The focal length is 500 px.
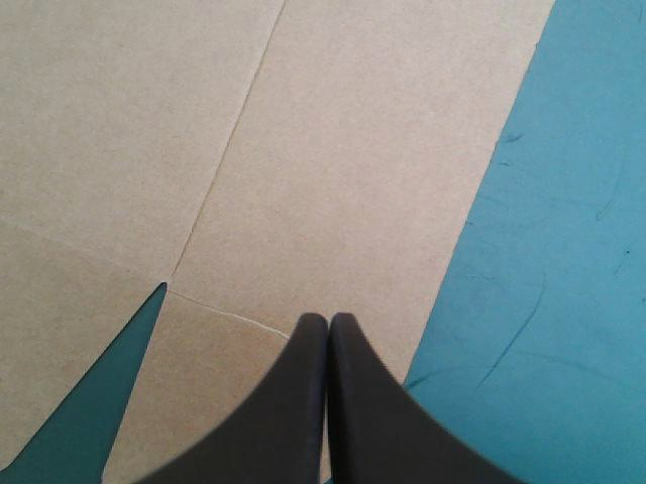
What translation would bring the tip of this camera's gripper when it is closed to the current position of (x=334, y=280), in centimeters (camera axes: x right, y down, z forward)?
(0.4, -0.7, 7.5)

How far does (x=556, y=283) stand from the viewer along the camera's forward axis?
202 mm

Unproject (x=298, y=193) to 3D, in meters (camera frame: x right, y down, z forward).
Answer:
(-0.009, -0.010, 0.197)

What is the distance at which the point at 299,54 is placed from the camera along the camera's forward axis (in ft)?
0.648

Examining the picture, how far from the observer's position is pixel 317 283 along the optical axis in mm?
197

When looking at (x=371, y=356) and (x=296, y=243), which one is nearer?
(x=371, y=356)

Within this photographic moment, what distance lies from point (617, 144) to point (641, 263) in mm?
49

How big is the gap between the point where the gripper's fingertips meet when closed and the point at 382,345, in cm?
8.1

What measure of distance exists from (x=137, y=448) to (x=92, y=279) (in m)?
0.067

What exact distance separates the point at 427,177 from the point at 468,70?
0.152 feet

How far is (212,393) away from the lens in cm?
19.4

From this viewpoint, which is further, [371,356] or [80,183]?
[80,183]

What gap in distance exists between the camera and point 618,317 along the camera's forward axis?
0.666ft

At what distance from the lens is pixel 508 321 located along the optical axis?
0.201 metres

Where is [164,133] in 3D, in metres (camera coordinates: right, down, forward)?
(-0.061, -0.033, 0.195)

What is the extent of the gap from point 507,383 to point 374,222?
8.3 cm

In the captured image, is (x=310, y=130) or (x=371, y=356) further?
(x=310, y=130)

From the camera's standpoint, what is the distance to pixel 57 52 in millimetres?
194

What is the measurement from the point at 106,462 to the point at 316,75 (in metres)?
0.170

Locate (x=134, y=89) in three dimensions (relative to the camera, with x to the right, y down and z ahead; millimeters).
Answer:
(-73, -50, 195)

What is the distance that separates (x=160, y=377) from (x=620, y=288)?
18.5 cm

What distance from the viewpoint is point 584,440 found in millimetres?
202

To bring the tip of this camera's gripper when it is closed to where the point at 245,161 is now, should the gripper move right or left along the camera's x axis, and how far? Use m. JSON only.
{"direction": "left", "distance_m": 0.031}

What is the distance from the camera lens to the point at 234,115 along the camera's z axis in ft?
0.644

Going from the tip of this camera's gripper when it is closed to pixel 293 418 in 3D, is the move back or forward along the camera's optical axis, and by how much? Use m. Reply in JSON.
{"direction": "back", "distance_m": 0.047}
